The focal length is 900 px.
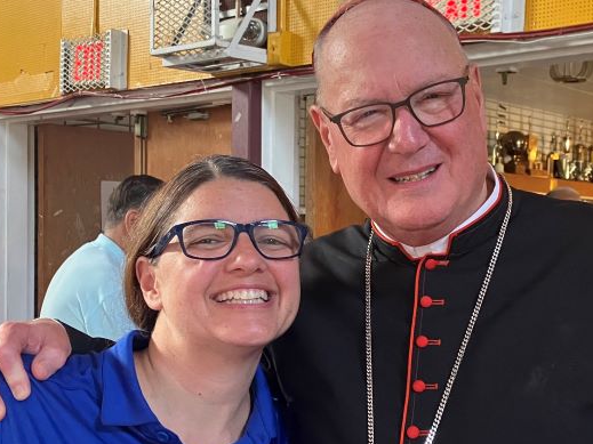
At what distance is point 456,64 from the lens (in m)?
1.55

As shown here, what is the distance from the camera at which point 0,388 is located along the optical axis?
1.44 m

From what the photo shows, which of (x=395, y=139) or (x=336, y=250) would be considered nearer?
(x=395, y=139)

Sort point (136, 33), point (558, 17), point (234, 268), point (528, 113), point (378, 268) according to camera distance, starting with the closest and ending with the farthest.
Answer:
point (234, 268)
point (378, 268)
point (558, 17)
point (136, 33)
point (528, 113)

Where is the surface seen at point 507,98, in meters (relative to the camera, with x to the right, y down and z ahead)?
(1.59, -0.92, 6.74)

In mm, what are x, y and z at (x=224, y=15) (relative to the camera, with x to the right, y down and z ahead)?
(-290, -839, 3710)

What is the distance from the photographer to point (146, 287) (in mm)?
1577

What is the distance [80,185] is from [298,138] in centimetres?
214

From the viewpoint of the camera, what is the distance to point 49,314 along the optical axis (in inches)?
144

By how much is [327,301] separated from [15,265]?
158 inches

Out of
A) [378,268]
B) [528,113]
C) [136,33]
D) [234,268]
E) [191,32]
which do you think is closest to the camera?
[234,268]

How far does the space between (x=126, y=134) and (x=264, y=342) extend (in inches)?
181

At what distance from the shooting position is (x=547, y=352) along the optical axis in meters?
1.48

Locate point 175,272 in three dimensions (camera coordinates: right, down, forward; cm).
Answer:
(-20, 8, 148)

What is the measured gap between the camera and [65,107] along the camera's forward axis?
193 inches

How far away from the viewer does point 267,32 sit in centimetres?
374

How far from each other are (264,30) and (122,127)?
2302 mm

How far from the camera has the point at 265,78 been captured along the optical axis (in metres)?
3.86

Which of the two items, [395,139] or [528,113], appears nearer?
[395,139]

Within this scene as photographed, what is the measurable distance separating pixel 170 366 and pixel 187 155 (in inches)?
128

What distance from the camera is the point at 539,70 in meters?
5.62

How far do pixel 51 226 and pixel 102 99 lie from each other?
1137mm

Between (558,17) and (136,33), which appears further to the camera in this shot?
(136,33)
